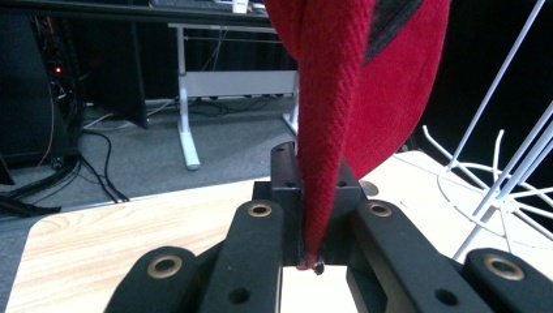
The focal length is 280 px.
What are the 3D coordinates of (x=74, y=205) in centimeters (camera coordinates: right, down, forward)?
(-84.3, 20.4, 117.4)

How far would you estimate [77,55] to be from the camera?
155.6 cm

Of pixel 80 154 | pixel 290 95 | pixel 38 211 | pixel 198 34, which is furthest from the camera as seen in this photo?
pixel 290 95

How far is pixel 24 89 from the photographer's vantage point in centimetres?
109.7

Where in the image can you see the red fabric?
(326, 131)

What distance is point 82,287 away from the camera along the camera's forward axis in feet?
1.098

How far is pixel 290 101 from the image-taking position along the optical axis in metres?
2.386

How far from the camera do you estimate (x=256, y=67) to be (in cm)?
184.0

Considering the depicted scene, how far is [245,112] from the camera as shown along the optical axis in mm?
2088

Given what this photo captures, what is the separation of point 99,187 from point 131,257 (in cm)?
108.9

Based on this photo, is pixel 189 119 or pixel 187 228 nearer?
pixel 187 228

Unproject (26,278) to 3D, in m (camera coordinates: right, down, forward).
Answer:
(-0.298, 0.145, 0.336)

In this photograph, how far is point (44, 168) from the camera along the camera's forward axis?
1.303m

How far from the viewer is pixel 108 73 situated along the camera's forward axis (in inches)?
57.64

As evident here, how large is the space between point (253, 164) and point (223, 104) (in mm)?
785

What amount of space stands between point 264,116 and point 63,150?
1214mm

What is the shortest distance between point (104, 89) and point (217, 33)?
69.9 centimetres

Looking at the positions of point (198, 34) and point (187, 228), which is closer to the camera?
point (187, 228)
